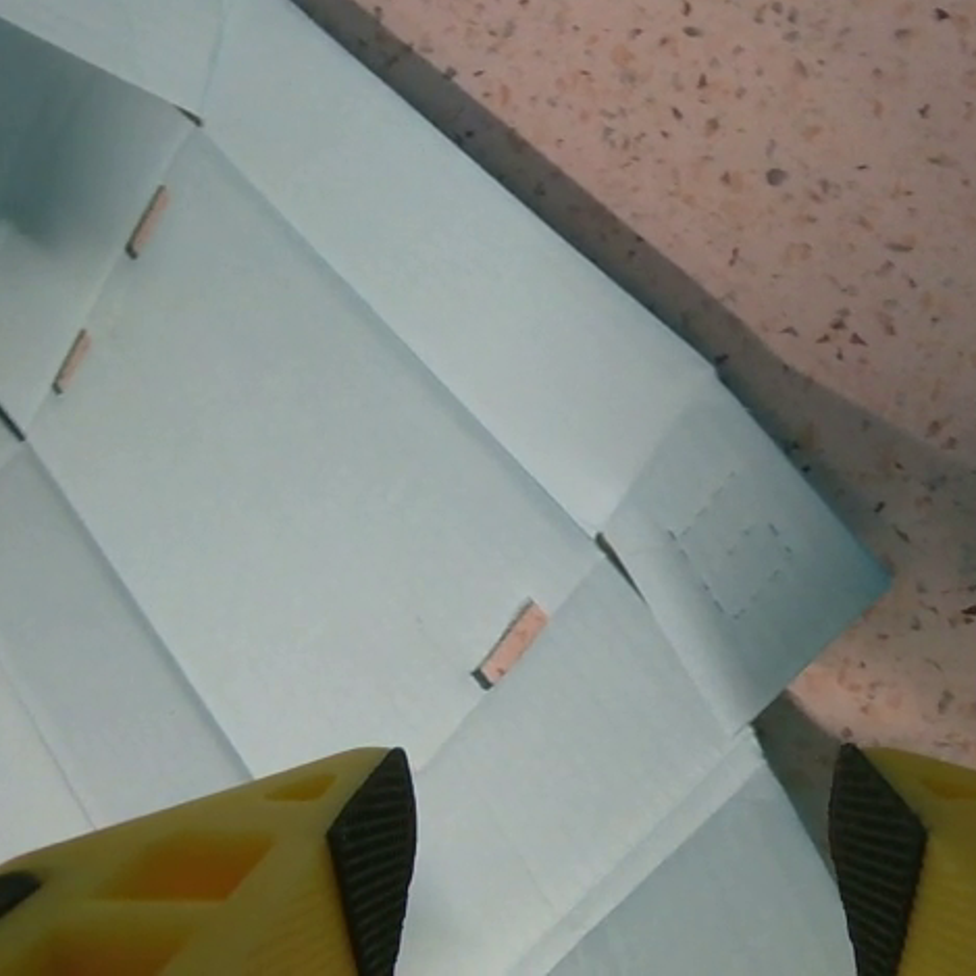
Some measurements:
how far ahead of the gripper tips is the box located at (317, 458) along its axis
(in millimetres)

94mm in the pointing direction.

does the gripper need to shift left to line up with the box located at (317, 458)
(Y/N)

Y

